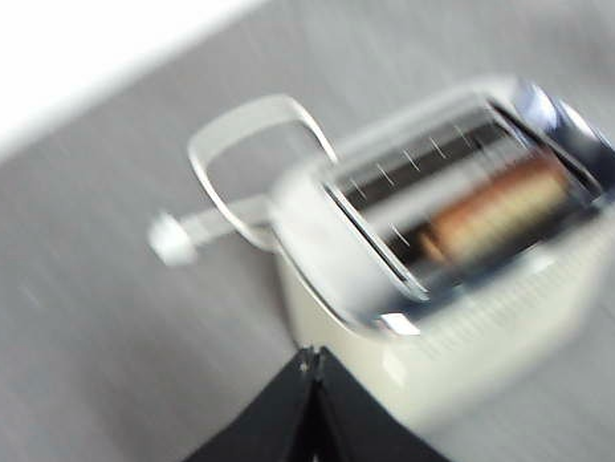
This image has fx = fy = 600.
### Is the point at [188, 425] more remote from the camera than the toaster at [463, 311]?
Yes

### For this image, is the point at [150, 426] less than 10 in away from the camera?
No

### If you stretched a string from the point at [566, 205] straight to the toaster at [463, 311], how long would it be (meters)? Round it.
Approx. 0.11 m

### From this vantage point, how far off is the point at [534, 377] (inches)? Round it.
Approx. 21 in

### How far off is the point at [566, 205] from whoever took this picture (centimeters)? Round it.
Approx. 41 cm

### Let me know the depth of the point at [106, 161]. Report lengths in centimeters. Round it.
Approx. 74 cm

